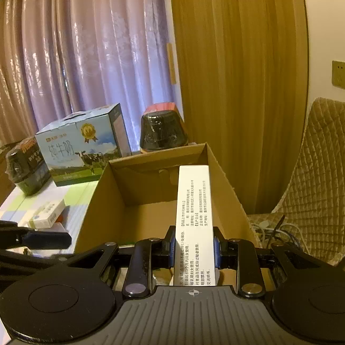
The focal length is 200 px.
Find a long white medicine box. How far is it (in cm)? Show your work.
Pixel: (194, 202)
Edge pixels: (175, 225), (213, 225)
Size in pixels = 213 - 175 = 38 px
Real size ~ 2.4 cm
Depth = focal length * real size / size in pixels = 200 * 2.4 / 38 = 12.6 cm
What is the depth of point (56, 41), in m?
0.913
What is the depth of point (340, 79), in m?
0.440
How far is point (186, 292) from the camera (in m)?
0.057
